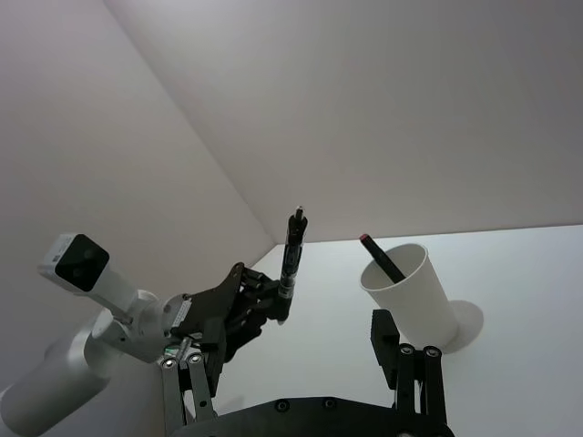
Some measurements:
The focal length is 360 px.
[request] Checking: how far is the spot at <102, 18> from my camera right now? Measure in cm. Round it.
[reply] about 80cm
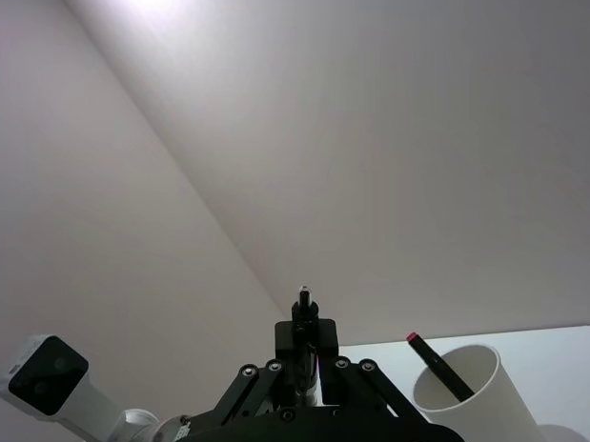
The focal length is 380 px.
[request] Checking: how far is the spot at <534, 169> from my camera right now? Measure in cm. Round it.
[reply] about 40cm
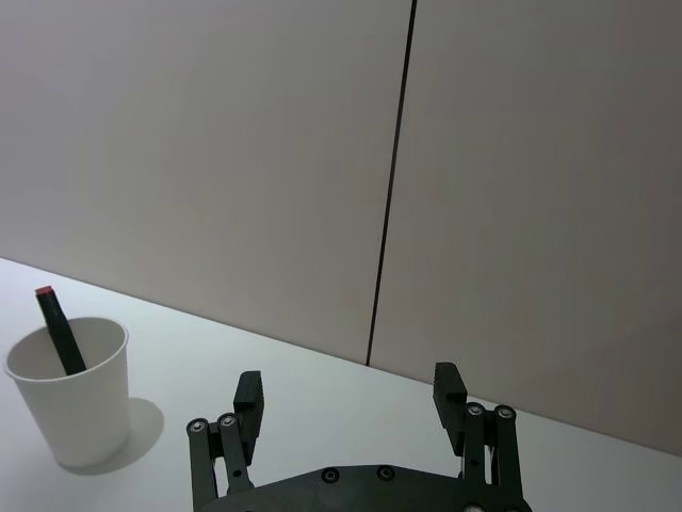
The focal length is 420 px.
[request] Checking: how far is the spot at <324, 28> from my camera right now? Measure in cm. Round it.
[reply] about 37cm
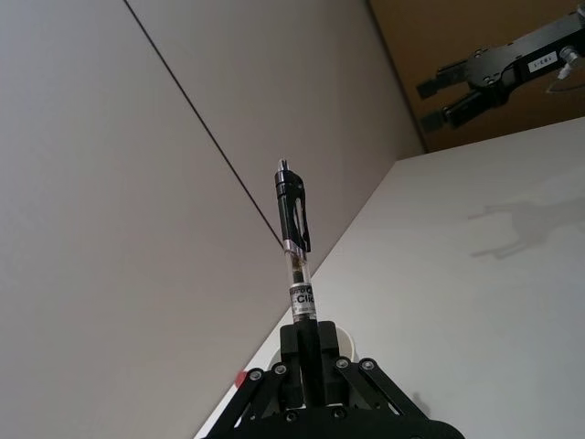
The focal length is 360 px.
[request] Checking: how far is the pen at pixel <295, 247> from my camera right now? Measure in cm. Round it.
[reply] about 17cm
